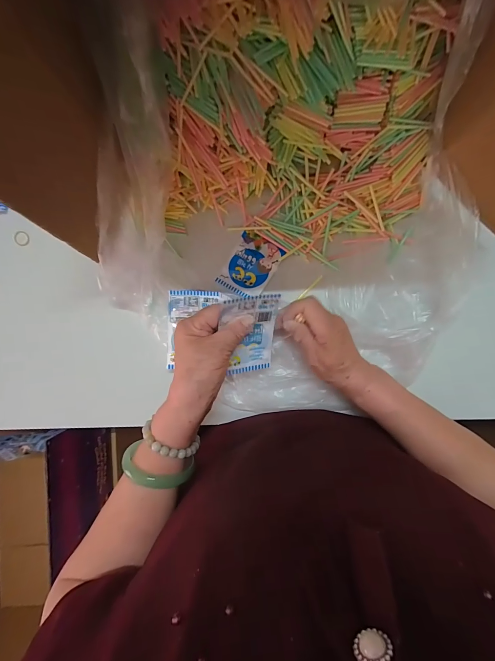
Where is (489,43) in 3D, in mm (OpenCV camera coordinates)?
(224, -266, 278)

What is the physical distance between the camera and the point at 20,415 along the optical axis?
0.55 metres

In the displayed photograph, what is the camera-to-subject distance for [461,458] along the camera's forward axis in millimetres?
326

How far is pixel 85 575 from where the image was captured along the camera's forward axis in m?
0.29

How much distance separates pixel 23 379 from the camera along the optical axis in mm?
552

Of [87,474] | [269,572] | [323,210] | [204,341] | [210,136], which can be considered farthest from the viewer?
[87,474]

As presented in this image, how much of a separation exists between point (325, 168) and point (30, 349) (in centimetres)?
58.6

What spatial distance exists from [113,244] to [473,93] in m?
0.41

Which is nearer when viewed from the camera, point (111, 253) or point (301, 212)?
point (111, 253)

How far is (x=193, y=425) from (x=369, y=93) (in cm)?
44.0

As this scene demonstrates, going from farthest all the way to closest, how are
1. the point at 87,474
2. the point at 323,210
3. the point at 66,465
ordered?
the point at 87,474, the point at 66,465, the point at 323,210

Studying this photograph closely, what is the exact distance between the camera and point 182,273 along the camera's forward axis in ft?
1.36

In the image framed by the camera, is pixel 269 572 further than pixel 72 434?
No

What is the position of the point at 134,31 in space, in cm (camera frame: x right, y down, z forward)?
(-9.5, -25.1, 25.3)

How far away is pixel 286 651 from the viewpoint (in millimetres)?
162

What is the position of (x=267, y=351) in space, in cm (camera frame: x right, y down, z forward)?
(2.5, 2.5, 36.6)

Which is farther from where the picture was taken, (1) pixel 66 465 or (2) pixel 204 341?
(1) pixel 66 465

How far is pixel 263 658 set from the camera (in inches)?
6.34

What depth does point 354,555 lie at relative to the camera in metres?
0.20

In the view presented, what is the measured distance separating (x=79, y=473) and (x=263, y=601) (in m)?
0.46

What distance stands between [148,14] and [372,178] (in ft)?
0.94

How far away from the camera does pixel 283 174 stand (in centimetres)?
40.0

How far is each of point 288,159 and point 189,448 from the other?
368mm
